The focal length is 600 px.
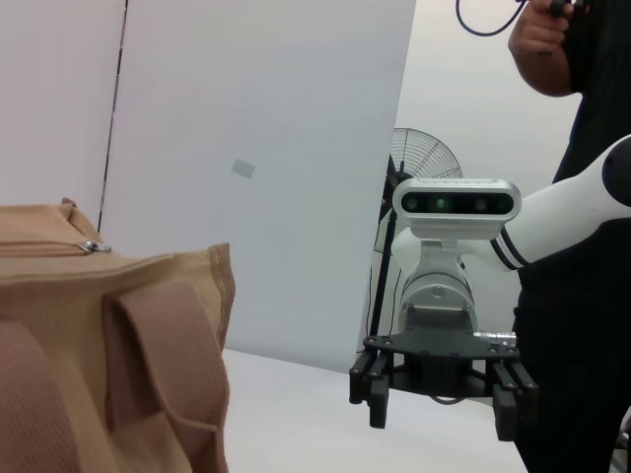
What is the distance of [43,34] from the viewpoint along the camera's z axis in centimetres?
70.0

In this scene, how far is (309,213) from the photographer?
844 mm

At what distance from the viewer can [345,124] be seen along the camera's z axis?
824 mm

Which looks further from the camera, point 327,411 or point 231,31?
point 231,31

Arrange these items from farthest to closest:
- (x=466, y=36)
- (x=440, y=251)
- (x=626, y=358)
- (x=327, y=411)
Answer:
1. (x=466, y=36)
2. (x=626, y=358)
3. (x=327, y=411)
4. (x=440, y=251)

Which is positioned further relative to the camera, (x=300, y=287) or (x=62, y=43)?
(x=300, y=287)

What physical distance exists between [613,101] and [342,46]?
1.203 ft

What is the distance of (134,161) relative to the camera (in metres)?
0.888

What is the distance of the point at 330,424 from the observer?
65.6 cm

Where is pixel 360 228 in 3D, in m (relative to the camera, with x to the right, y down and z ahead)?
(0.071, -0.015, 0.831)

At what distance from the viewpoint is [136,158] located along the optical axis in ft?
2.909

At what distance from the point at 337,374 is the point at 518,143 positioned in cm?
180.2

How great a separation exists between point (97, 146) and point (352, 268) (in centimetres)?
40.4

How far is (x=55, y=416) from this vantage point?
7.26 inches

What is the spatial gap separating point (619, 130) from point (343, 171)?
14.36 inches

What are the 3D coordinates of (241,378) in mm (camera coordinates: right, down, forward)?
(-85, 176, 758)

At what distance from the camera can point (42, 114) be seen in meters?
0.724

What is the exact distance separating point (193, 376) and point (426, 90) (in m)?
2.283

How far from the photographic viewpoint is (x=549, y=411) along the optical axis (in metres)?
0.881

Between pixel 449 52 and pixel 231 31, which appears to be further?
pixel 449 52

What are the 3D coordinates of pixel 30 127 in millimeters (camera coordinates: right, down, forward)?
(-323, -130, 704)

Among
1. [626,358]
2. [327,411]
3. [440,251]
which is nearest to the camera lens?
[440,251]

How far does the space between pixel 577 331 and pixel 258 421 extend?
48.2 centimetres
